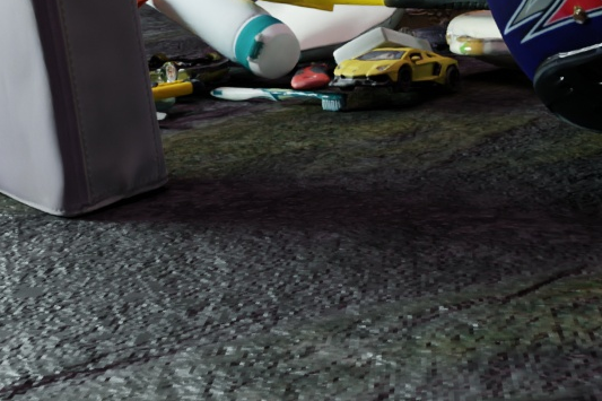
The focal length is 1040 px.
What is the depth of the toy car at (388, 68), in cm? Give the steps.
Edge pixels: (334, 68), (459, 68)
Actual span across the view ≈ 11.2 cm
Apparent span = 459 - 334 = 125 px
Distance from the camera = focal length · actual span / apparent span = 1040 · 11.2 / 125 = 93.2 cm
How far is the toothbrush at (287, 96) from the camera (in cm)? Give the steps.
Edge pixels: (210, 94), (346, 101)
Actual span across the view ≈ 12.8 cm
Apparent span = √((346 - 210)² + (101 - 94)²) = 136 px
Distance from the camera = focal length · actual span / apparent span = 1040 · 12.8 / 136 = 97.9 cm
